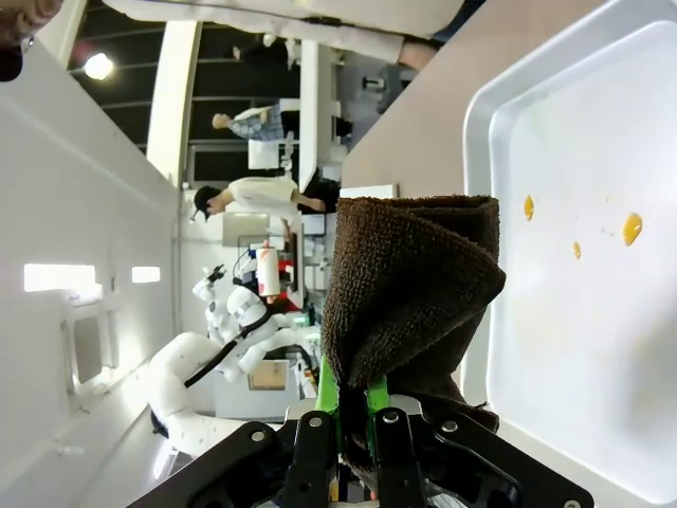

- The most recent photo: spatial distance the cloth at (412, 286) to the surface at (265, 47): 574.7 cm.
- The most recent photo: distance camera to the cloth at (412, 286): 12.7 cm.
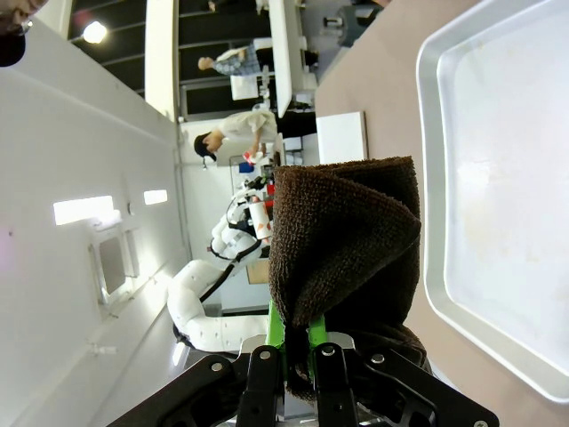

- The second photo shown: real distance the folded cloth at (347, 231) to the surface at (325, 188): 1.9 cm.
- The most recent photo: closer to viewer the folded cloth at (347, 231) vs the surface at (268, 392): The surface at (268, 392).
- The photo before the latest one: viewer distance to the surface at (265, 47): 487.8 cm.
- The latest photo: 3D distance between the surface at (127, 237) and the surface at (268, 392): 350.3 cm.
